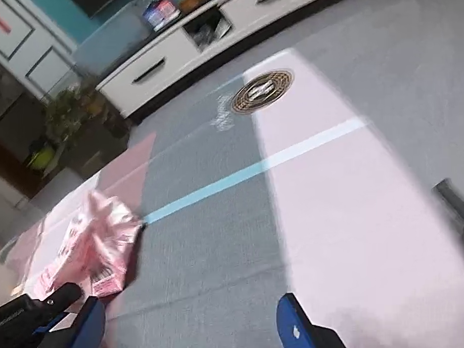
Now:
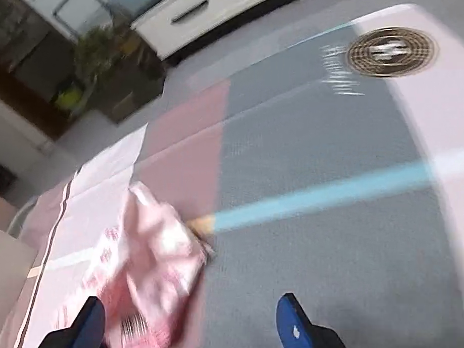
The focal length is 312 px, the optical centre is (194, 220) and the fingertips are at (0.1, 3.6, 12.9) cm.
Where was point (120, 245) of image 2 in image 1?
[85, 220]
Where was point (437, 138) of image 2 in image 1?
[274, 144]
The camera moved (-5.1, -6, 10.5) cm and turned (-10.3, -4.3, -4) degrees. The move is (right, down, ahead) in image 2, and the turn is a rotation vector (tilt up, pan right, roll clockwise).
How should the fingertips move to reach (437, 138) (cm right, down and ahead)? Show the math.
In image 1: (274, 144)
Lens distortion: too large to triangulate
Depth ~ 14.3 cm
Right of the camera ~ 14.9 cm
Down from the camera ~ -5.1 cm
Offset = (right, down, depth) - fingertips = (14.9, -5.1, 14.3) - (0.1, 3.6, 12.9) = (14.8, -8.7, 1.4) cm
If I closed now, would that point be between the fingertips? no
